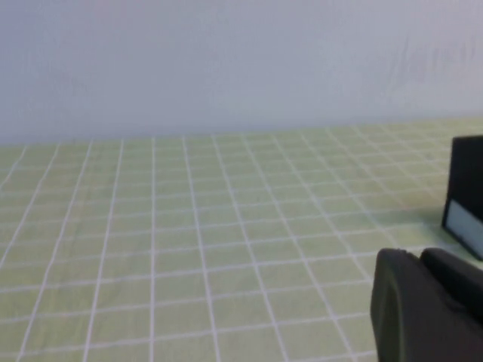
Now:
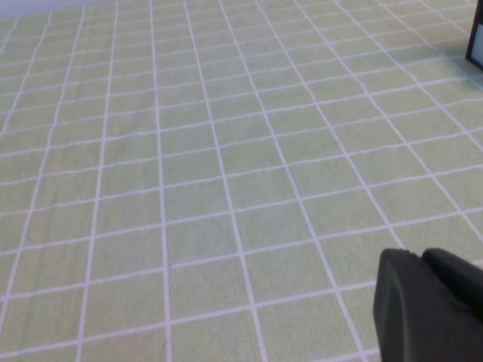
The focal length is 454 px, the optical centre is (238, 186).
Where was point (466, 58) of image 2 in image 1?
[442, 226]
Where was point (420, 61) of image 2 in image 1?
[399, 225]
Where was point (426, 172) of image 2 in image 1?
hidden
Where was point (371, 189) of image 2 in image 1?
out of view
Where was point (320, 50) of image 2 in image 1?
[308, 205]
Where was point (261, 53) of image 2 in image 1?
[254, 203]
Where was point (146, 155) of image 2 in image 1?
[139, 303]
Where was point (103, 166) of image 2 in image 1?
[95, 312]
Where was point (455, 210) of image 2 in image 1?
out of view
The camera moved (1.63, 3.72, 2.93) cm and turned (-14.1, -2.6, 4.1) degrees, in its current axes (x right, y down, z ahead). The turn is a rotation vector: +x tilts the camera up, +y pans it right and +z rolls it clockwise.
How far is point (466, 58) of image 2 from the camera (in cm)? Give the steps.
In image 1: (442, 226)
Lens distortion: small
With the camera's turn undone = (442, 226) rotated by (14.1, 2.6, -4.1) degrees = (469, 97)
Parallax in y = 97 - 58 = 39 px
Pixels from centre = 97 - 186 = -89 px
Depth = (focal length · move down - pixels from centre · move ahead) / parallax = (454 · 3.72 - (-89) · 2.93) / 39 = (1688.88 - (-260.77)) / 39 = 1949.65 / 39 = 50.0 cm
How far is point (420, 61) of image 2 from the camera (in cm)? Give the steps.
In image 1: (399, 225)
Lens distortion: small
With the camera's turn undone = (399, 225) rotated by (14.1, 2.6, -4.1) degrees = (423, 99)
Parallax in y = 99 - 61 = 38 px
Pixels from centre = 99 - 186 = -87 px
Depth = (focal length · move down - pixels from centre · move ahead) / parallax = (454 · 3.72 - (-87) · 2.93) / 38 = (1688.88 - (-254.91)) / 38 = 1943.79 / 38 = 51.2 cm
